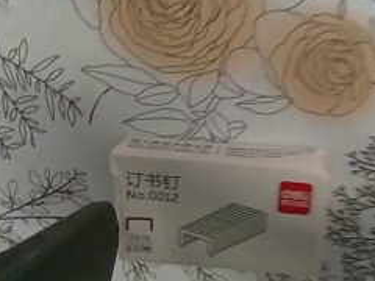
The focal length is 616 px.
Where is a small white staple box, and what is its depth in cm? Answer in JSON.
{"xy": [221, 205], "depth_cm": 15.5}
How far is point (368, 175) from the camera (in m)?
0.168
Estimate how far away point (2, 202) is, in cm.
17.3
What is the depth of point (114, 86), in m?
0.160
